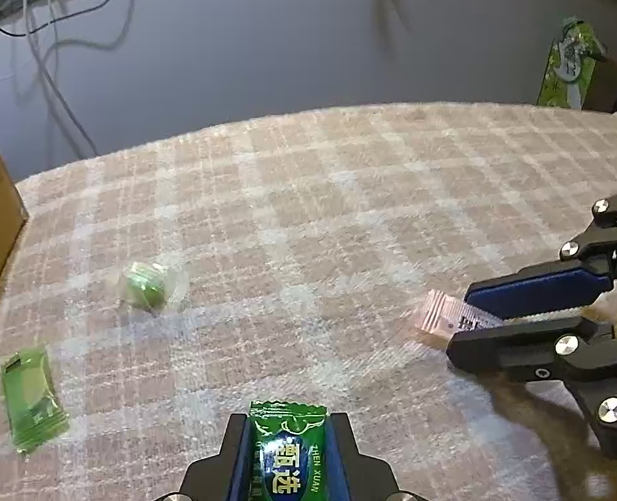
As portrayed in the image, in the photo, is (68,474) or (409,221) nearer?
(68,474)

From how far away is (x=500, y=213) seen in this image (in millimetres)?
213

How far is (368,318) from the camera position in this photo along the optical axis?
0.16 m

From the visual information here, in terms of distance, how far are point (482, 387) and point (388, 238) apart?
0.08 m

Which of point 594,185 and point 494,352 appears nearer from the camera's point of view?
point 494,352

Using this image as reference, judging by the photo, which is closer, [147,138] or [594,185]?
[594,185]

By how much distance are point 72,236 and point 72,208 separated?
0.096ft

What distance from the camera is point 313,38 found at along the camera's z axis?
62.8cm

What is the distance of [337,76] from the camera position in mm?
686

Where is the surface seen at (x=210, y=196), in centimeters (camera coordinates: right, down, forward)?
(-5.3, -3.0, 21.8)

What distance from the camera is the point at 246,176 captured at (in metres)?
0.23

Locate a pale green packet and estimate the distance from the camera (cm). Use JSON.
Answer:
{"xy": [30, 391], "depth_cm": 12.5}

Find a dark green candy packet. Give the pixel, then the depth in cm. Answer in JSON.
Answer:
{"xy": [286, 471], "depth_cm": 10.3}

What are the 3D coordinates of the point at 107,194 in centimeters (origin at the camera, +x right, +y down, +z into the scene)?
(-11.8, -3.7, 22.3)

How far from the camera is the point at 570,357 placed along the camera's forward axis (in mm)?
96

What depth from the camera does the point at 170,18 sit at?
0.54 metres

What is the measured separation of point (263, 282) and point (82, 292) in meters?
0.09

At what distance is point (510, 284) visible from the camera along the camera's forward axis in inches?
5.54

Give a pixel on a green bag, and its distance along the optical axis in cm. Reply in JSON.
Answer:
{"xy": [570, 64], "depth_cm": 69.0}

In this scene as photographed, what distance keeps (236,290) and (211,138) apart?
141 mm

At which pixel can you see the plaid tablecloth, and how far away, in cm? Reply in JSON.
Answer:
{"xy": [362, 198], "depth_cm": 21.6}

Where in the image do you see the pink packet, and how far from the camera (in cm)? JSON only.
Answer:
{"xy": [437, 314], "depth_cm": 15.3}
